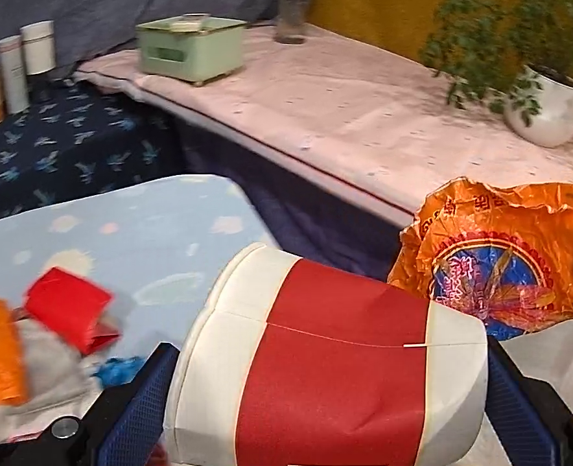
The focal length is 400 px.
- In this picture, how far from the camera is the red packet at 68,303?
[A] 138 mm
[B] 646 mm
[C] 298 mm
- C
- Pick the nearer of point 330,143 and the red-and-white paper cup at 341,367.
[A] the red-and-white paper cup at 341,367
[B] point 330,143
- A
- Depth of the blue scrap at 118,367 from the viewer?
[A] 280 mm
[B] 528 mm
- A
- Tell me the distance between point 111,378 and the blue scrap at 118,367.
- 11 mm
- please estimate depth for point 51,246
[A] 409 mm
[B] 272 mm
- A
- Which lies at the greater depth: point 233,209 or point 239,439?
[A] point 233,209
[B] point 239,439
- A
